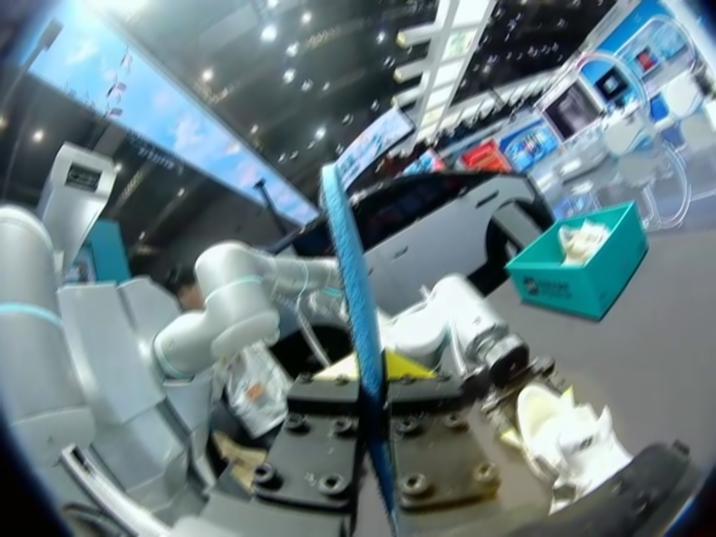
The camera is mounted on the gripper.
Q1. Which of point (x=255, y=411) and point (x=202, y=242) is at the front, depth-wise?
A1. point (x=255, y=411)

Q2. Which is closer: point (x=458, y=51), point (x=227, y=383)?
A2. point (x=227, y=383)

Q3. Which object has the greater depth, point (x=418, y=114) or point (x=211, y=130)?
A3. point (x=418, y=114)

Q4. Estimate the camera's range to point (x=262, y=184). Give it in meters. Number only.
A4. 5.78

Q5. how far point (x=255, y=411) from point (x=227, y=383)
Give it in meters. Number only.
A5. 0.19

